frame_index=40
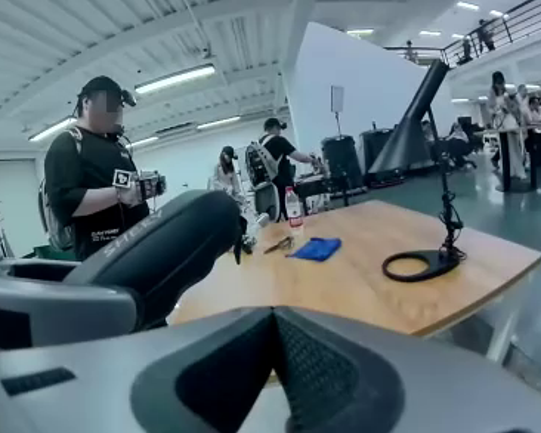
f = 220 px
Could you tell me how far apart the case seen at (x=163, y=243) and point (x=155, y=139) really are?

5.48 metres

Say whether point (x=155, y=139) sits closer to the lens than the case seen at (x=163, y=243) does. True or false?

false

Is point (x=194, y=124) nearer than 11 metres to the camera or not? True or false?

true

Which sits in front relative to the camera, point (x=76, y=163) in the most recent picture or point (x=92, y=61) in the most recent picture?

point (x=76, y=163) in the most recent picture

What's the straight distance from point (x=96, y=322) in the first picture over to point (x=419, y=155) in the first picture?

0.58 metres

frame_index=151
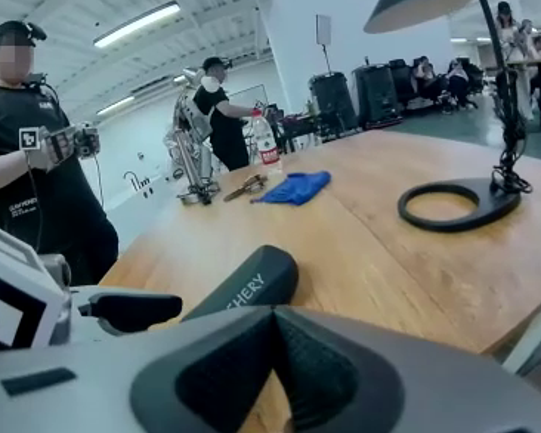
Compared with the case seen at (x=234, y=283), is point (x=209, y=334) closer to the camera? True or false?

true

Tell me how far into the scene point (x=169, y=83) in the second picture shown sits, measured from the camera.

3.92 metres

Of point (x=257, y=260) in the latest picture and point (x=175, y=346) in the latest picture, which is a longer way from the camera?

point (x=257, y=260) in the latest picture

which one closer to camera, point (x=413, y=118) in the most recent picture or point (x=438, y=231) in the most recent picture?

point (x=438, y=231) in the most recent picture

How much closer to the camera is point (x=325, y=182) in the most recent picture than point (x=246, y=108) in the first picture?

4.23 metres

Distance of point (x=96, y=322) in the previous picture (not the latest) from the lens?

0.09 metres

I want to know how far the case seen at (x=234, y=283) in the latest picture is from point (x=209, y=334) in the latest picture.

0.14 metres

